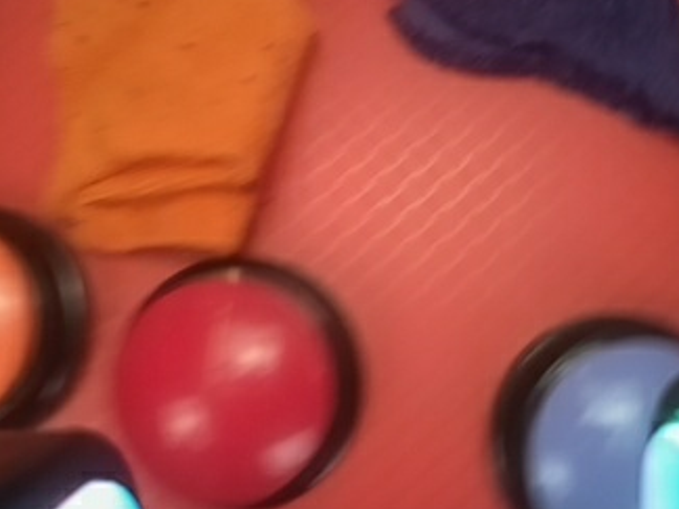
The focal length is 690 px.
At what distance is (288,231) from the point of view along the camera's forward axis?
0.26m

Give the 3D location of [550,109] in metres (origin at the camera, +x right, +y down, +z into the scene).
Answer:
(0.078, -0.054, 0.250)

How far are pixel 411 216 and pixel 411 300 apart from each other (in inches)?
1.20

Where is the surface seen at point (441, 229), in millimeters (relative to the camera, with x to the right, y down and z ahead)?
(37, -9, 250)

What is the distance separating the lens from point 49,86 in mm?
273

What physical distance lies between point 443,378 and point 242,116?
114mm

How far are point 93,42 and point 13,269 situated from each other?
0.09 m

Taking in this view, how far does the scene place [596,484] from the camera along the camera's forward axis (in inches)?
8.27

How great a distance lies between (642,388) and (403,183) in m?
0.11

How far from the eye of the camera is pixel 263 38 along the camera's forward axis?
240 millimetres

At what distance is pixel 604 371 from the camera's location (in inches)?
8.44

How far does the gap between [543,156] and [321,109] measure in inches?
3.31

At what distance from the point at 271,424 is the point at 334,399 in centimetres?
2.2

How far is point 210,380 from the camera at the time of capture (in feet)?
0.74

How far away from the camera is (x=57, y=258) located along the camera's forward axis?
0.840ft

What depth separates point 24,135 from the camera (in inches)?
10.71

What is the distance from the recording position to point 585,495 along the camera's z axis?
8.29 inches

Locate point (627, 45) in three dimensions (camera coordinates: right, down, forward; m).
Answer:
(0.102, -0.075, 0.235)
